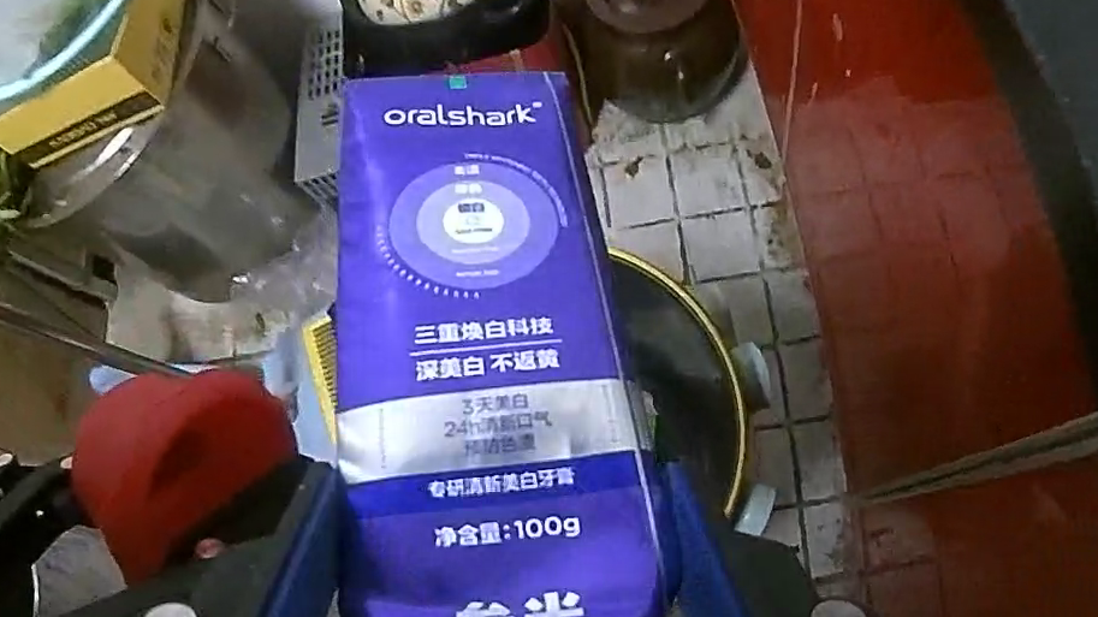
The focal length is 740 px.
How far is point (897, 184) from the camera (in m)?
0.40
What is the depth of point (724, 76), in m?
0.92
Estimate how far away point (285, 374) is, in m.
0.96
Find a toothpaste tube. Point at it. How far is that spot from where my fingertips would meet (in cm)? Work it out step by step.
Where the fingertips would meet: pixel (513, 504), depth ≈ 12.9 cm
Toothpaste tube: pixel (491, 378), depth ≈ 11.5 cm
Forward = object depth − fingertip depth = 11.5 − 12.9 = -1.4 cm
Right of the fingertips ≈ -0.4 cm
Down from the fingertips ≈ -2.4 cm
Straight-line distance = √(forward² + right² + down²) = √((-1.4)² + (-0.4)² + (-2.4)²) = 2.8 cm
